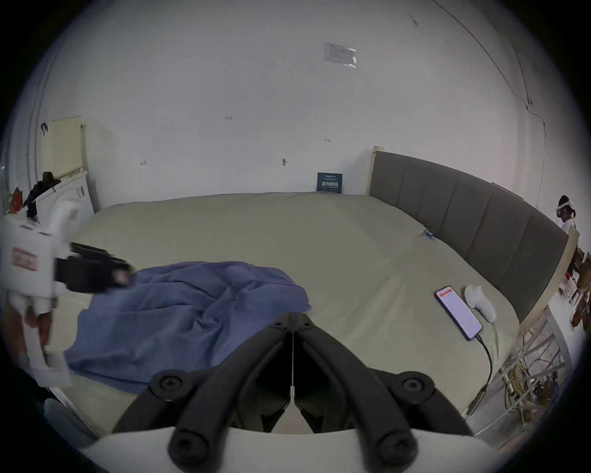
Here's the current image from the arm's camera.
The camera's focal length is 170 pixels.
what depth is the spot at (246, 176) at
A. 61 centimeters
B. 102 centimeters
B
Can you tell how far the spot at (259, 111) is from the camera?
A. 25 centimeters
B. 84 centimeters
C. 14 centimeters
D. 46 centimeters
B
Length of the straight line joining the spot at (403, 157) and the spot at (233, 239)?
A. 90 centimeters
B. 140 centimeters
A
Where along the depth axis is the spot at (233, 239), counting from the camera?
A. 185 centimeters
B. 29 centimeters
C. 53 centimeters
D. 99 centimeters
C
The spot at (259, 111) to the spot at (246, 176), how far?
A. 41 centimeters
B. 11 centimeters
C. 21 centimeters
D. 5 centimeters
A
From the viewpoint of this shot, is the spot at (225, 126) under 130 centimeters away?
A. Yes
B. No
A
